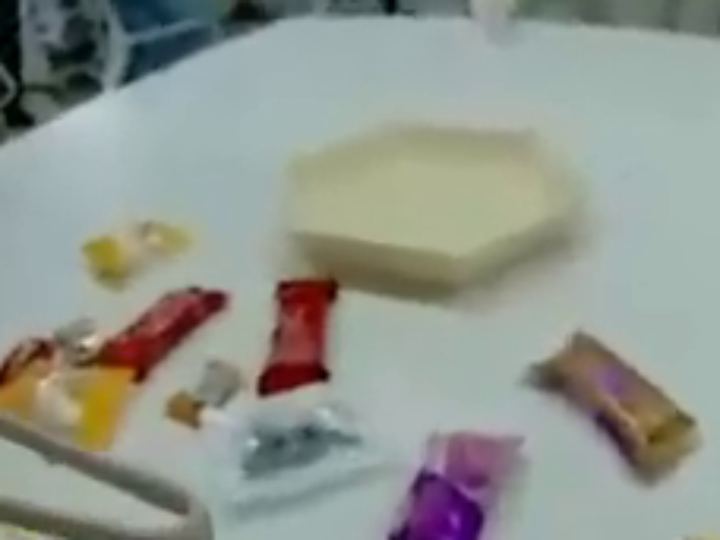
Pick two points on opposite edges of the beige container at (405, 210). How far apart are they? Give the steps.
Physical span ~ 19.8 cm
Opposite edges: (288, 208), (582, 208)
Span in pixels = 582 - 288 = 294 px
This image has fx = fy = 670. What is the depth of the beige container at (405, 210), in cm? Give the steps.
Depth = focal length * physical span / span in pixels = 670 * 19.8 / 294 = 45.1 cm
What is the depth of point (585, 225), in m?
0.447
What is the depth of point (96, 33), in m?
4.059
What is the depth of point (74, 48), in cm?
410.7
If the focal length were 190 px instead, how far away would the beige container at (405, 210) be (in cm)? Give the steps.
Depth = focal length * physical span / span in pixels = 190 * 19.8 / 294 = 12.8 cm
